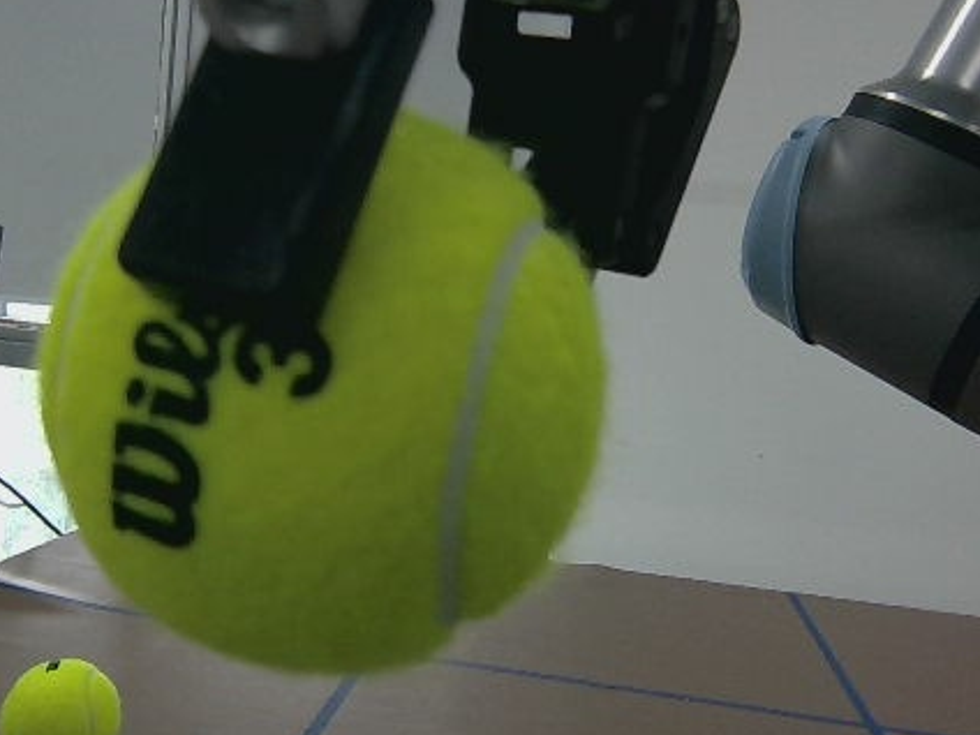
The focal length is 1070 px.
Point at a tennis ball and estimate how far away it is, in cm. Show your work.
Location: (329, 493)
Endpoints: (58, 468), (599, 346)
Size in the image = √((599 − 58)² + (468 − 346)²) = 555 px
Real size ≈ 6.0 cm
Depth = focal length × real size / size in the image = 1070 × 6.0 / 555 = 11.6 cm
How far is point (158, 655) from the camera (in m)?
0.844
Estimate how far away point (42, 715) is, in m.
0.612
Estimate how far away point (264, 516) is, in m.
0.107
